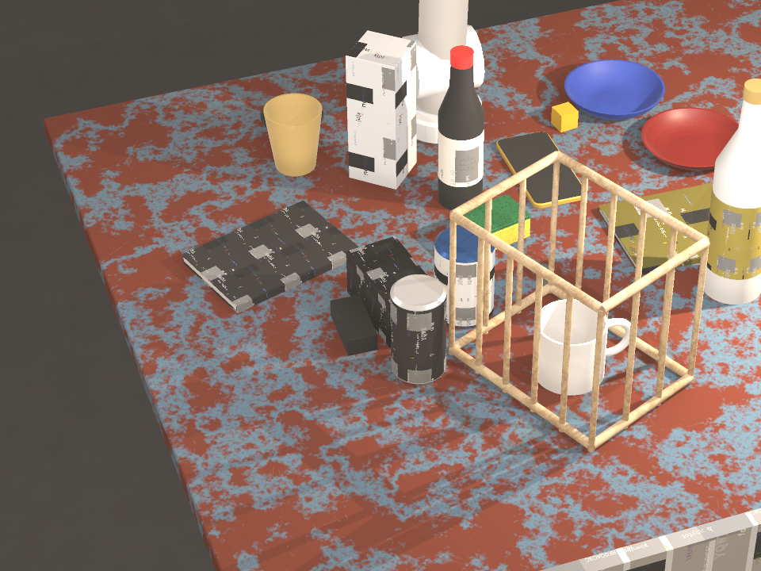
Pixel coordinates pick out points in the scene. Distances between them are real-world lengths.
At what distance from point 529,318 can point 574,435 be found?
22.5 centimetres

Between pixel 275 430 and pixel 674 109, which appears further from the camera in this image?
pixel 674 109

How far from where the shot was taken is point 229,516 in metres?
2.139

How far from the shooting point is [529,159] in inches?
103.96

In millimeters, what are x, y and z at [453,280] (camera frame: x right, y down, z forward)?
(85, -6, 2268)

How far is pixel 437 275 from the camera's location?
2351 mm

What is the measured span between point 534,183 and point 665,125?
228mm

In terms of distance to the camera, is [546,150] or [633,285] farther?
[546,150]

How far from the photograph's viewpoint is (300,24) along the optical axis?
427.2cm

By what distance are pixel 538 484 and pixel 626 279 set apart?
0.388 metres

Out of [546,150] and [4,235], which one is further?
[4,235]

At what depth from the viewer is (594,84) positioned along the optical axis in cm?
278.1

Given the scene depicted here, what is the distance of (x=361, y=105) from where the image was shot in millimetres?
2543

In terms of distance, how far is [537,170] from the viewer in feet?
7.467

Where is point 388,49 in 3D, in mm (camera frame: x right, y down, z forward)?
(10, -308, 2514)

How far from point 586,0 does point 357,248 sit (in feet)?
6.833

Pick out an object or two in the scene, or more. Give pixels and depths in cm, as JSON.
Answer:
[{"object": "block", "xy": [353, 325], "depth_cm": 235.1}, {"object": "book", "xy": [269, 256], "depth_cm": 247.8}]

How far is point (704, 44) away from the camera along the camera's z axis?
287.7 cm
